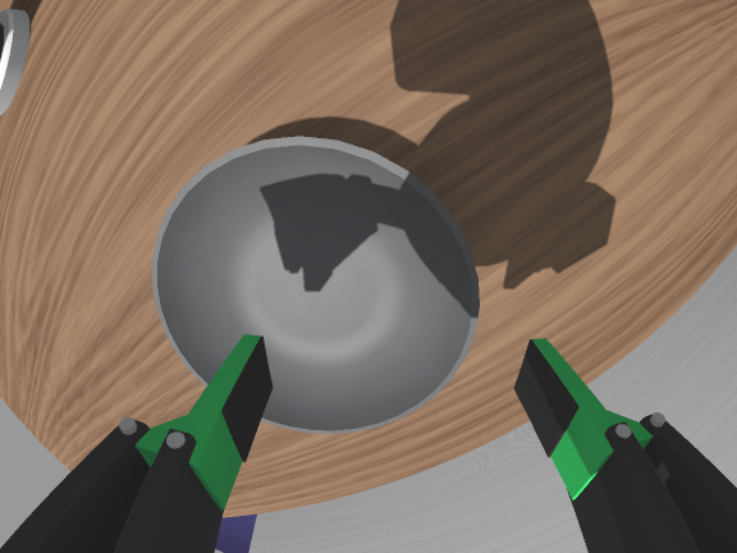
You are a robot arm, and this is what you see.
Operator: How far off is the bowl at (319,280) from whoever took this picture in inches? Leave out the unit.
Robot: 5.9
Operator: How far off is the spot at (288,493) from whoever took this picture in inches? Leave out the unit.
Robot: 9.9
Operator: How far off is the spot at (390,405) from whoever took this picture in inches? Leave out the unit.
Robot: 5.9
Operator: How far off is the spot at (37,265) from whoever took this picture in inches? Leave out the unit.
Robot: 6.0
Operator: How far off is the spot at (715,330) from whoever took this picture in inches? Leave out the unit.
Robot: 12.1
Operator: How far off is the spot at (509,428) from whoever took this picture in inches? Leave out the unit.
Robot: 8.1
